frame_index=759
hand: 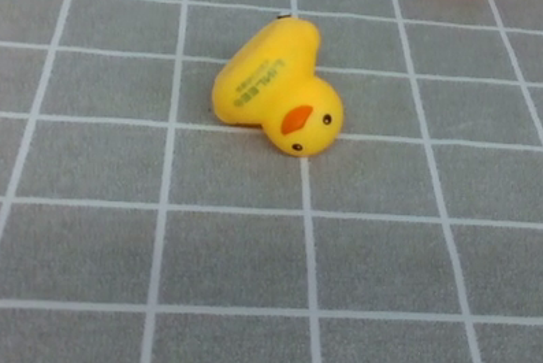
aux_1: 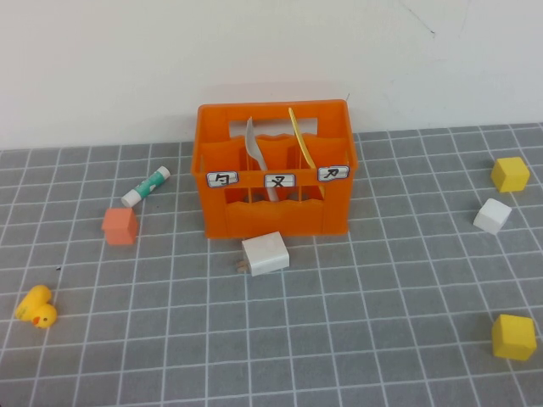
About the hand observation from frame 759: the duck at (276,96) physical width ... 1.8 inches
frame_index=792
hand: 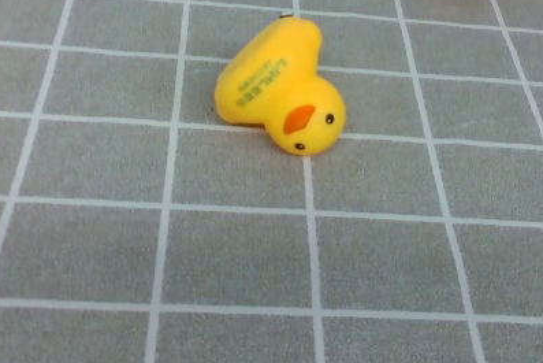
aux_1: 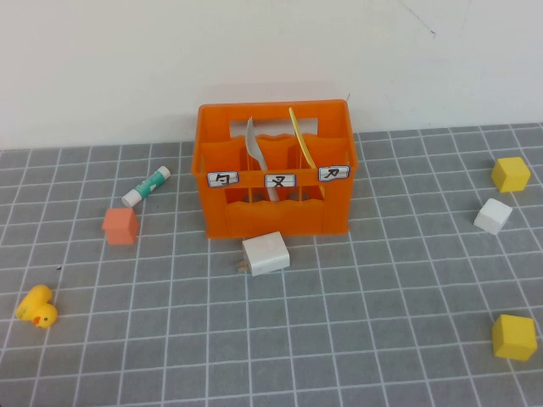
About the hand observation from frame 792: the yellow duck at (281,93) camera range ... 11.7 inches
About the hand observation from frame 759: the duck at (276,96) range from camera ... 11.7 inches
